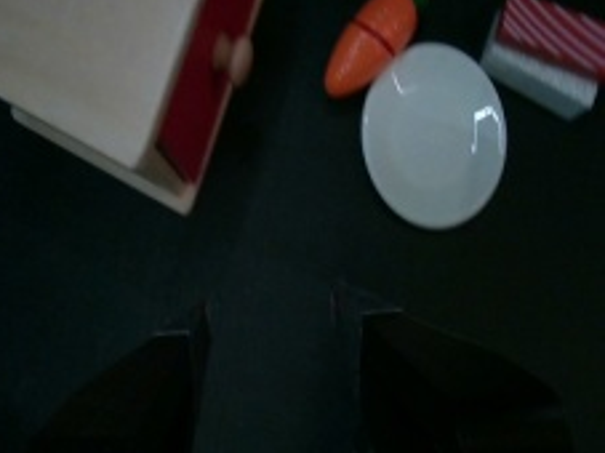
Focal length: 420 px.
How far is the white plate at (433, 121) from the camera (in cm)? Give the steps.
Actual size ≈ 10.8 cm
Opposite edges: (363, 135), (505, 135)
Size in pixels = 505 - 363 = 142 px
Depth = focal length * actual size / size in pixels = 420 * 10.8 / 142 = 31.9 cm
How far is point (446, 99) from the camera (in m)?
0.324
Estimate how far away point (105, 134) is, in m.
0.216
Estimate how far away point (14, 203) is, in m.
0.332
